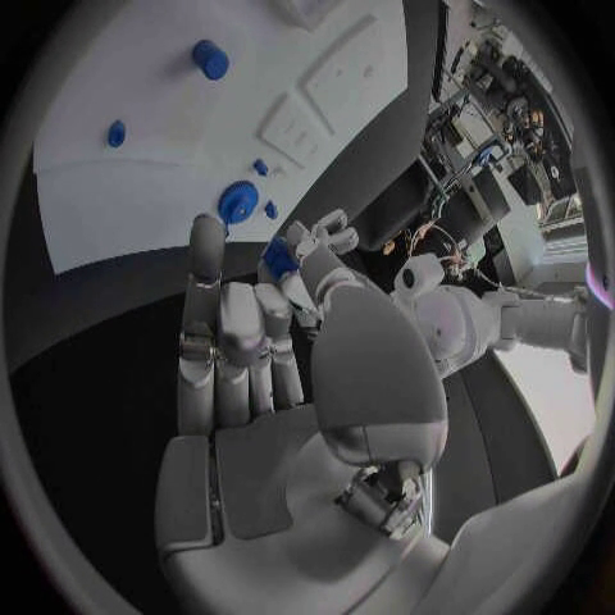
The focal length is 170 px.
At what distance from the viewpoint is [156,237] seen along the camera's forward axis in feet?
0.532

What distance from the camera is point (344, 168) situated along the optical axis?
0.316 meters

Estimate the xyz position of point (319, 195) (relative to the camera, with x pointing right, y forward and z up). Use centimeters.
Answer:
(3.9, 35.7, 20.1)

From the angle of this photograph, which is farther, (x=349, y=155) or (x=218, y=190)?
(x=349, y=155)

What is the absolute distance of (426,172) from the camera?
867 millimetres

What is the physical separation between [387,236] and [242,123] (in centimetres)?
141.8

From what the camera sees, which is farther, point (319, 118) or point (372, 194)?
point (372, 194)

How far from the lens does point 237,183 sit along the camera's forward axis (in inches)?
7.40

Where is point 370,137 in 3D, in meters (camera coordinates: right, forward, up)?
(0.135, 0.263, 0.268)

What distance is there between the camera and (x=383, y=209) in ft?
3.928

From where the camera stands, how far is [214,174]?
0.158 m

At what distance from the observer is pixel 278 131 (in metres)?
0.155

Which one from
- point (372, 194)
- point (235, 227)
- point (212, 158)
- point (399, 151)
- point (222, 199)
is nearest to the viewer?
point (212, 158)

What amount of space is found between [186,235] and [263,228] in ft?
0.505

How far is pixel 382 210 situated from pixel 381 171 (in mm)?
936

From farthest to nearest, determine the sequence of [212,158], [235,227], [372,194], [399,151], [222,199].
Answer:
[372,194] > [399,151] > [235,227] > [222,199] > [212,158]

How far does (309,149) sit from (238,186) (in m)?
0.109

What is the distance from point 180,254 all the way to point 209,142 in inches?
5.93

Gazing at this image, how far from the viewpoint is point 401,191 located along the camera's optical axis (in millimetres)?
1071

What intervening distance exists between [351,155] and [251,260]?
297 mm

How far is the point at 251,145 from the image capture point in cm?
15.7

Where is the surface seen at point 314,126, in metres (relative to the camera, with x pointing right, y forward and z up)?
(0.015, 0.174, 0.185)

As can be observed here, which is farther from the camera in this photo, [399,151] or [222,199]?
[399,151]
